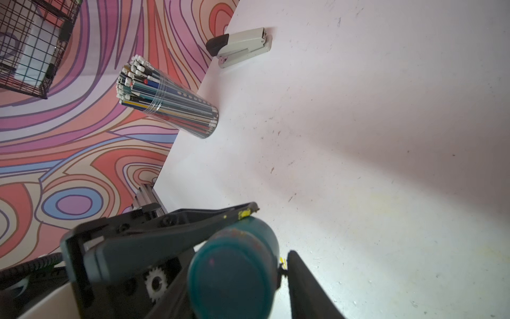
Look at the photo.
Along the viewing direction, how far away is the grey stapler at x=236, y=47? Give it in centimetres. 39.0 centimetres, roughly.
